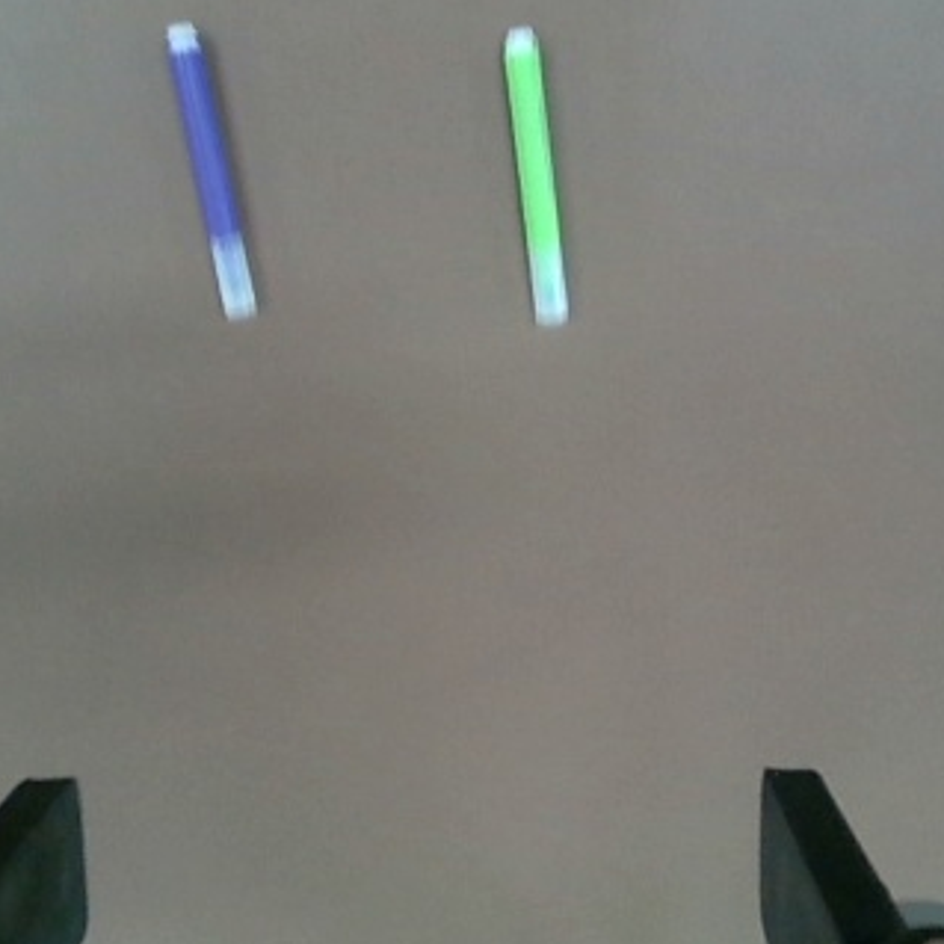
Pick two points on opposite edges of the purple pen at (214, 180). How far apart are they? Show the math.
Physical span ~ 13.9 cm
Edges: (182, 25), (244, 318)
Apparent span = sqrt((244 - 182)**2 + (318 - 25)**2) = 299 px
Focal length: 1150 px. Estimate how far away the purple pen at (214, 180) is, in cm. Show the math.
Depth = focal length * physical span / apparent span = 1150 * 13.9 / 299 = 53.5 cm
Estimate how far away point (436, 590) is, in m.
0.593
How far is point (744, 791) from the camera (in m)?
0.618
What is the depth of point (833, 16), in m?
0.519
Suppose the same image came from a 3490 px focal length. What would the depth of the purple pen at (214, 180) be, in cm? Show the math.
Depth = focal length * physical span / apparent span = 3490 * 13.9 / 299 = 162.2 cm
